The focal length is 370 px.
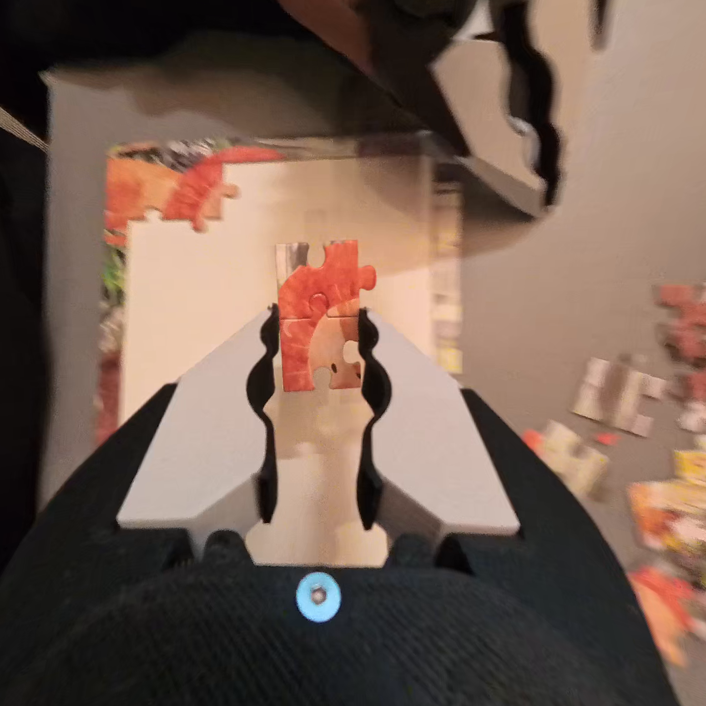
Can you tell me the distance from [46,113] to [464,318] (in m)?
0.436

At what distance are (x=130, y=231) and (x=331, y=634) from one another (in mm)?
248

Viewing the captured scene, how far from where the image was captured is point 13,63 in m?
0.239

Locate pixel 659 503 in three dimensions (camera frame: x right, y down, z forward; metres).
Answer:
(0.151, 0.075, 0.200)

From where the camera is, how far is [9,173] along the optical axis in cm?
21.8

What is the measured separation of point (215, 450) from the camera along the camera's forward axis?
0.074m

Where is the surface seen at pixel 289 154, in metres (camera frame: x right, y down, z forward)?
(-0.040, -0.120, 0.216)

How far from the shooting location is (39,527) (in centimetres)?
5.8

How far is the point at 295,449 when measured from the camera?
210 mm

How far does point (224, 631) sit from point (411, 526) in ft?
0.119

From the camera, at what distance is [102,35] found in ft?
0.672

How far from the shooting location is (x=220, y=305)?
21.5 cm

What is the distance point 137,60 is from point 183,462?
281mm

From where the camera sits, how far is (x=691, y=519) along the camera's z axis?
19.9 centimetres

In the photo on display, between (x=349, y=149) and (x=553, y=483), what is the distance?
0.206 m

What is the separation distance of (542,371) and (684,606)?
12.9 centimetres

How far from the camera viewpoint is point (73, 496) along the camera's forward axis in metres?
0.063

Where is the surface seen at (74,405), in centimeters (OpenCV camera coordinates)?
(-17.6, 3.3, 21.6)
